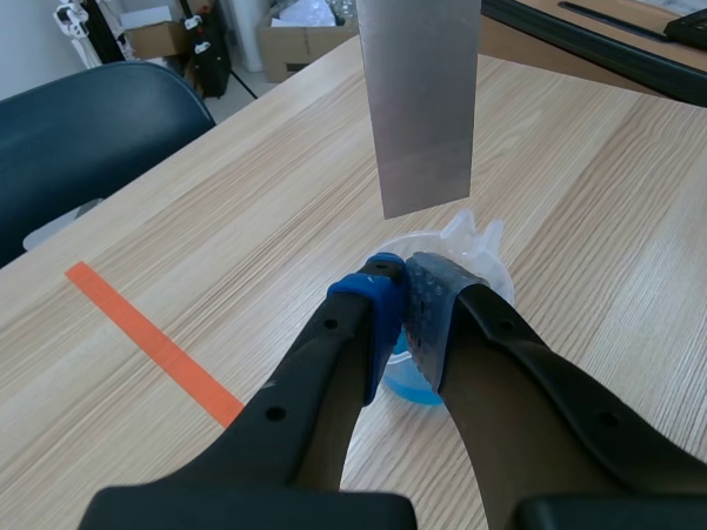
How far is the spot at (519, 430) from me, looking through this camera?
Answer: About 0.069 meters.
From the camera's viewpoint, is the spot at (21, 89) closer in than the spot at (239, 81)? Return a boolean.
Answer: True
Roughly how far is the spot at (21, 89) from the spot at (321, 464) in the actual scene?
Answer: About 1.918 meters.
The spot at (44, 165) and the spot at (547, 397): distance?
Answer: About 0.644 meters.
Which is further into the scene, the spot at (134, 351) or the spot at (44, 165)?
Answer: The spot at (44, 165).
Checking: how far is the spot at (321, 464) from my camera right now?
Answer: About 0.062 meters.
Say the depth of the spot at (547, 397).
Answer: About 0.061 meters.
